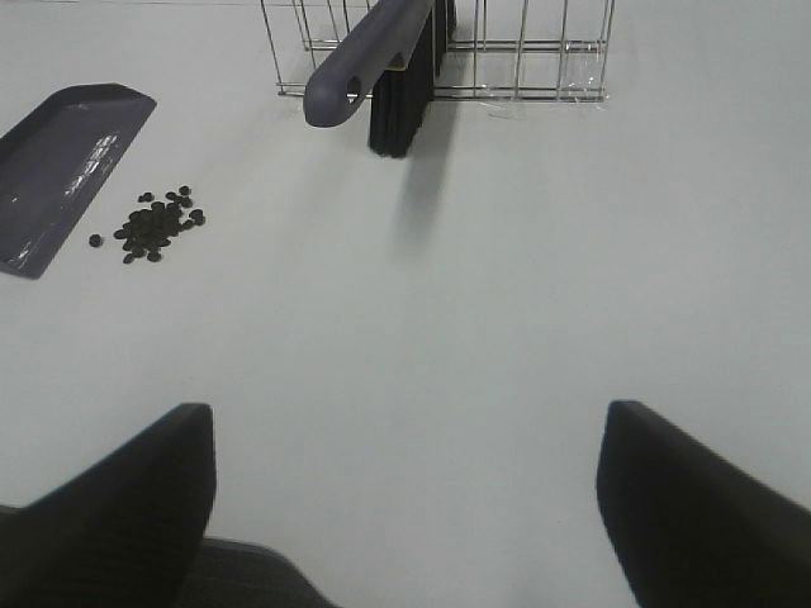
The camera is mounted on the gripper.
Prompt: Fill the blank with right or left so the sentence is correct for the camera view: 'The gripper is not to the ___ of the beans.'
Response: Left.

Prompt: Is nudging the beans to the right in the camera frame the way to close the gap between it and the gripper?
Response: Yes.

